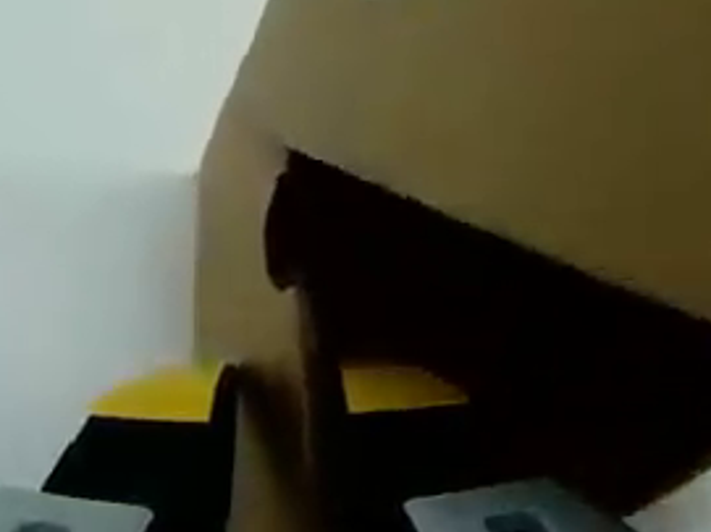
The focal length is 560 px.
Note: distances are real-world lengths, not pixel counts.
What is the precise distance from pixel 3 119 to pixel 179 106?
7.7 cm

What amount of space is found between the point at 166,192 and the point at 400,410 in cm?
14.5

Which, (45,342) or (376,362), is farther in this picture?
(45,342)

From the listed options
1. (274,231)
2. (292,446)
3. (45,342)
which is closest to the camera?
(292,446)

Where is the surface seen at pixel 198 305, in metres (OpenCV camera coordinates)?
(-0.053, 0.015, 0.188)

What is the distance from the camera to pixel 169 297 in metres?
0.19

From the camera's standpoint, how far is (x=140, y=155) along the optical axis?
20.6cm

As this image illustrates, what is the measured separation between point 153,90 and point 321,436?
18.6 cm

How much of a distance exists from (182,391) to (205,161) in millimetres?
124

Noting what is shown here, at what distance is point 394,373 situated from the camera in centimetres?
10.8

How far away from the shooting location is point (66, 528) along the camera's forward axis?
0.199ft

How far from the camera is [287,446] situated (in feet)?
0.34

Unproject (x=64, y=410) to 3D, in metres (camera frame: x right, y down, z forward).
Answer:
(-0.087, 0.050, 0.155)

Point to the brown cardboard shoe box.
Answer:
[609, 74]

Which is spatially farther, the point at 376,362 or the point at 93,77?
the point at 93,77

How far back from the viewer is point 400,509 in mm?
74

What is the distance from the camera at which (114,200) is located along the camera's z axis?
0.633 feet

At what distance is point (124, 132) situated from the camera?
0.21m
